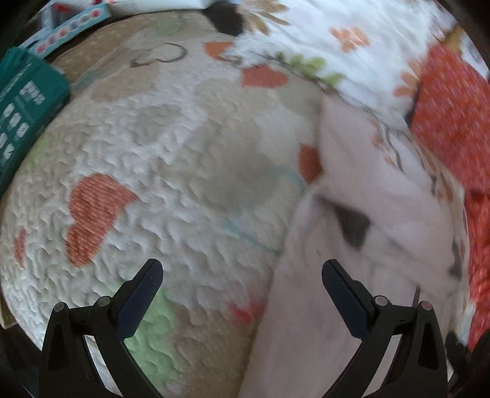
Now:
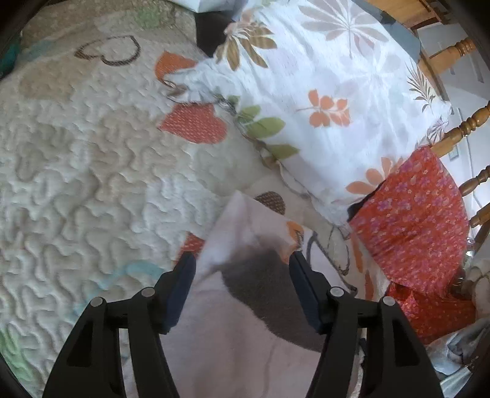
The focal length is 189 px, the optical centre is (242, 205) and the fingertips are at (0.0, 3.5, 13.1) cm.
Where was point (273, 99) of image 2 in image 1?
[307, 45]
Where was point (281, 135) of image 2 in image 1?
[326, 68]
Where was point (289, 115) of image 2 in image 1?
[326, 52]
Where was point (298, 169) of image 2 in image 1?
[351, 89]
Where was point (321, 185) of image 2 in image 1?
[373, 98]
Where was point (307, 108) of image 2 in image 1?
[335, 42]
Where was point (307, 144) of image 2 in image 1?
[349, 68]
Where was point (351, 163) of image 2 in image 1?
[387, 72]
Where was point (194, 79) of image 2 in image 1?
[245, 50]
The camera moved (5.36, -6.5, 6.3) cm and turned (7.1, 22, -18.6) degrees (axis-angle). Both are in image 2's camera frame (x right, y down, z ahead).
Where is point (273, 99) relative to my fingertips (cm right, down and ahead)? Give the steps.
Match in image 1: (307, 45)
Lens distortion: too large to triangulate
Depth: about 24.9 cm
Right of the camera: about 4.6 cm
Down from the camera: about -15.9 cm
From the fingertips = (right, down, depth) - fingertips = (4.6, -15.9, 24.9) - (0.0, 3.5, 13.1) = (4.6, -19.4, 11.8) cm
Between the fingers? no
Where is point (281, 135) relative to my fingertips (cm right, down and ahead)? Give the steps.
Match in image 1: (326, 68)
Lens distortion: too large to triangulate
Depth: about 26.8 cm
Right of the camera: about 5.8 cm
Down from the camera: about -10.6 cm
From the fingertips = (right, down, depth) - fingertips = (5.8, -10.6, 26.8) - (0.0, 3.5, 13.1) = (5.8, -14.1, 13.7) cm
Between the fingers? no
